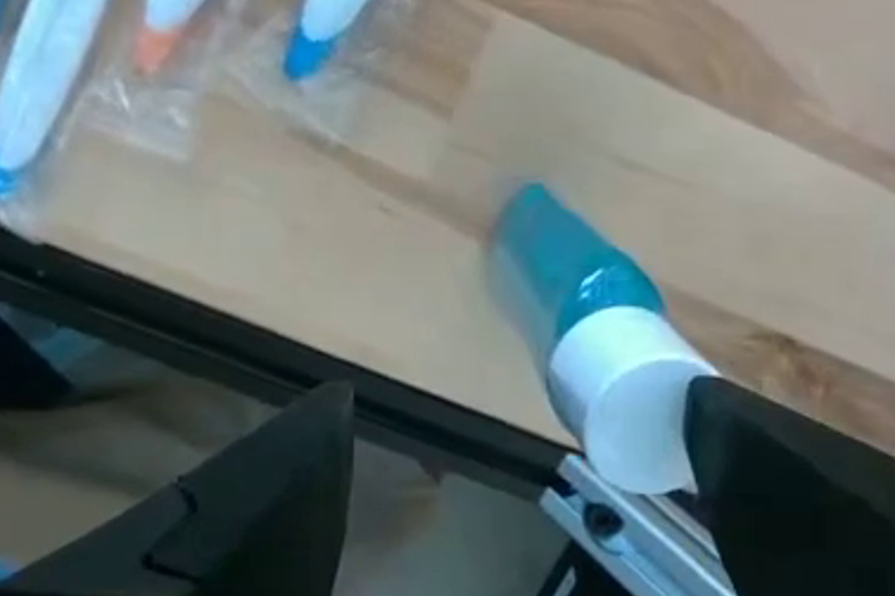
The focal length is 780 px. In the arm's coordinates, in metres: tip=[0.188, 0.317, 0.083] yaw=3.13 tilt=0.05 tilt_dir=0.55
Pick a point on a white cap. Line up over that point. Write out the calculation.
White cap: at (599, 343)
Where the gripper would land: (529, 310)
Offset right in the picture ≈ 0.010 m
Offset up in the picture ≈ 0.004 m
Picture right, in the arm's axes = (cos(yaw), sin(yaw)) = (cos(3.13), sin(3.13)) = (-1.000, 0.012)
Picture up, in the arm's axes = (-sin(yaw), cos(yaw)) = (-0.012, -1.000)
Move = offset right · picture right + offset up · picture up = 0.010 · (-1.000, 0.012) + 0.004 · (-0.012, -1.000) = (-0.010, -0.004) m
New position = tip + move = (0.188, 0.317) + (-0.010, -0.004) = (0.178, 0.313) m
Length of the move = √((-0.010)² + (-0.004)²) = 0.011 m
Lined up before the move (within 0.02 m)? 0.011 < 0.02, so yes
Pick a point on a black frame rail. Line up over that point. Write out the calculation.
Black frame rail: at (136, 319)
Where the gripper would land: (529, 310)
Offset right in the picture ≈ -0.104 m
Offset up in the picture ≈ -0.029 m
Picture right, in the arm's axes = (cos(yaw), sin(yaw)) = (cos(3.13), sin(3.13)) = (-1.000, 0.012)
Picture up, in the arm's axes = (-sin(yaw), cos(yaw)) = (-0.012, -1.000)
Move = offset right · picture right + offset up · picture up = -0.104 · (-1.000, 0.012) + (-0.029) · (-0.012, -1.000) = (0.104, 0.028) m
New position = tip + move = (0.188, 0.317) + (0.104, 0.028) = (0.292, 0.345) m
Length of the move = √(0.104² + 0.028²) = 0.108 m
Lined up before the move (within 0.02 m)? 0.108 ≥ 0.02, so no
